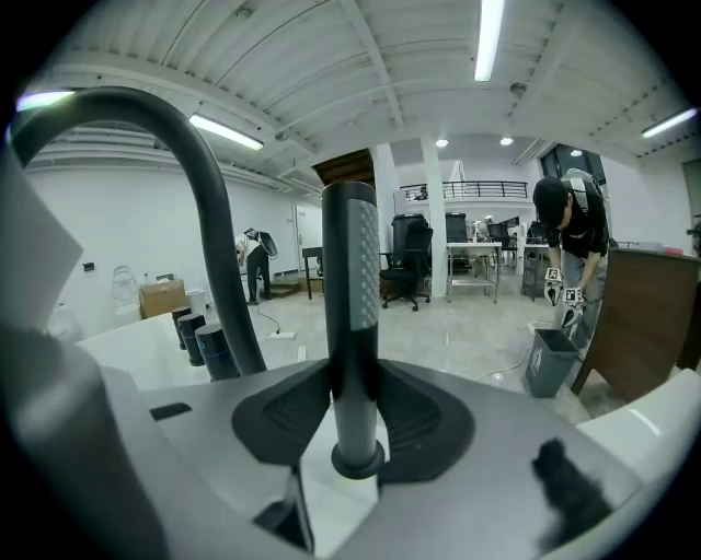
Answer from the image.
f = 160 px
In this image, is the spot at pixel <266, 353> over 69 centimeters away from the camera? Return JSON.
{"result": true}

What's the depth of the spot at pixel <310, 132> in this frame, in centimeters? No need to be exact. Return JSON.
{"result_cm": 230}

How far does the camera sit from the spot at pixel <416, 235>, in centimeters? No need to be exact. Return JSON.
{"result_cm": 222}

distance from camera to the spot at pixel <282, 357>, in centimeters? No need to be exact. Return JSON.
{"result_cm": 119}

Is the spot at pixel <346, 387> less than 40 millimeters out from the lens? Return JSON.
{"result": false}

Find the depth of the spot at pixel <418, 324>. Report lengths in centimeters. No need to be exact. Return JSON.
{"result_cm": 160}

